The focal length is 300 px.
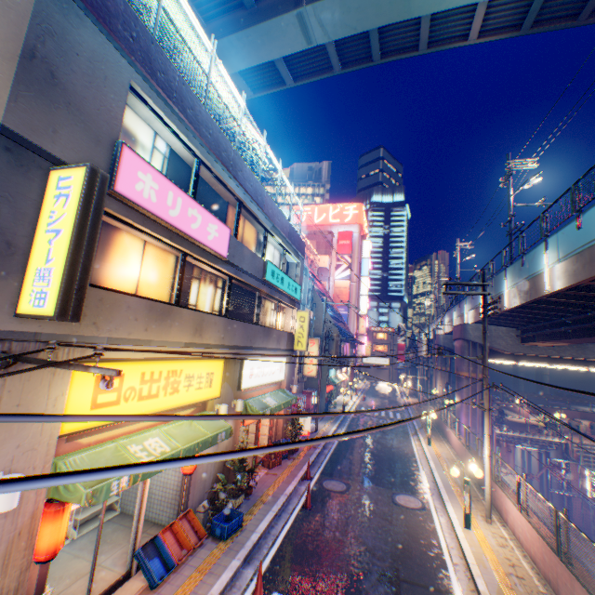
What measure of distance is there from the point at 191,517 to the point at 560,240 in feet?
57.2

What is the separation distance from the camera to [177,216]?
782cm

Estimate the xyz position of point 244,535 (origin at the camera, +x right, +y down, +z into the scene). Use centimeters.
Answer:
(-168, 747, 935)

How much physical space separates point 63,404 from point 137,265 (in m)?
3.54

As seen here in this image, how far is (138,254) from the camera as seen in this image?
7633 mm

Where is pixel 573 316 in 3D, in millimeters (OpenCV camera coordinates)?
(15563, 1076, 16797)

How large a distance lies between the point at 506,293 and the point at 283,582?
18385 mm

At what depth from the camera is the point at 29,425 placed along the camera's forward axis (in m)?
4.86

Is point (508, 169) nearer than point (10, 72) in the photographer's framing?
No

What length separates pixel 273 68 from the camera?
20516mm

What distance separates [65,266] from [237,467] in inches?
396

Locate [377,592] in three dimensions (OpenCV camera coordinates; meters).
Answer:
(2.11, 7.76, 7.82)

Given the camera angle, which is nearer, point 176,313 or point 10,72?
point 10,72

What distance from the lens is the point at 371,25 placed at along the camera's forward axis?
1578 centimetres

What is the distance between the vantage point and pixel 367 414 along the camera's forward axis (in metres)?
30.7

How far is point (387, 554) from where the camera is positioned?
934cm

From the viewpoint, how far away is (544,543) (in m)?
8.59

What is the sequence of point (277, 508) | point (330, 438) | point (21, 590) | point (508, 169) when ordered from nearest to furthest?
point (330, 438) → point (21, 590) → point (277, 508) → point (508, 169)

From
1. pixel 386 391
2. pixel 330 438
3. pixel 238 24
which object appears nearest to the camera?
pixel 330 438

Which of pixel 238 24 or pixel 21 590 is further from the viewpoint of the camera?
pixel 238 24

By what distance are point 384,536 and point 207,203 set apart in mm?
13095

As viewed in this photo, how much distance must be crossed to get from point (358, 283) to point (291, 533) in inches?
1785

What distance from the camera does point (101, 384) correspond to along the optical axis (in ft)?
12.5
